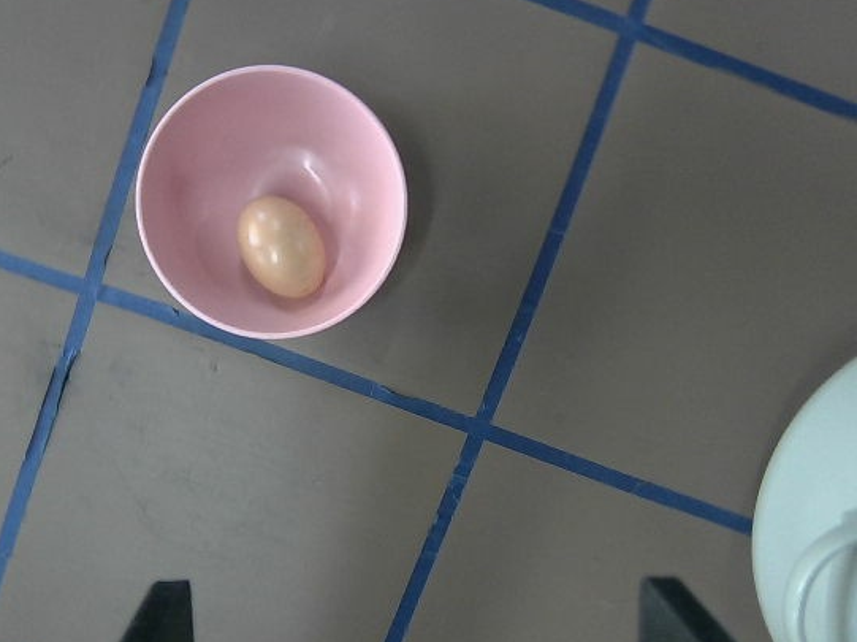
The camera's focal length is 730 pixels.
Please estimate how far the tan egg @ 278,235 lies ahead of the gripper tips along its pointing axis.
23.0cm
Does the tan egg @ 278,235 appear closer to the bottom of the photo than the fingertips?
no
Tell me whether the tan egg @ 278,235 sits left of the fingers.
yes
